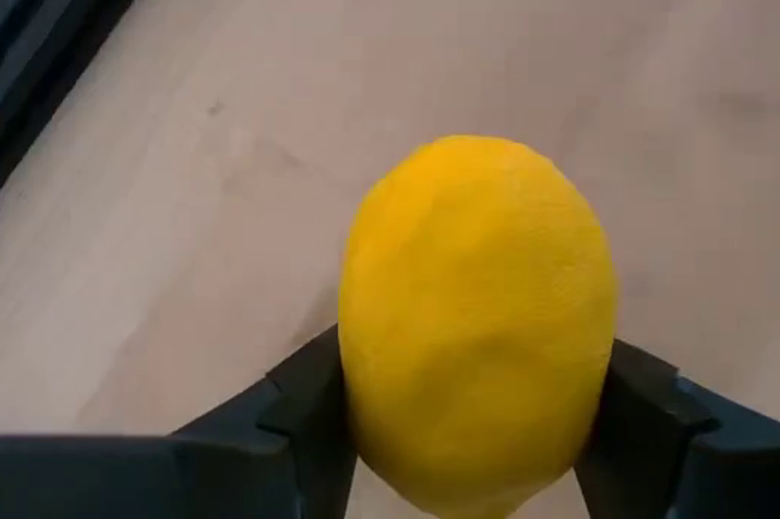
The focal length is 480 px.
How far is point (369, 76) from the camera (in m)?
0.162
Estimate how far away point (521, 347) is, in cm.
7.3
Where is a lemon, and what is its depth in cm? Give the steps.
Location: (477, 284)
Endpoints: (340, 329), (612, 329)
Size in pixels = 612 − 340 = 272 px
Actual size ≈ 4.5 cm
Depth = focal length × actual size / size in pixels = 480 × 4.5 / 272 = 7.9 cm
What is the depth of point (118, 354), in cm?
15.6
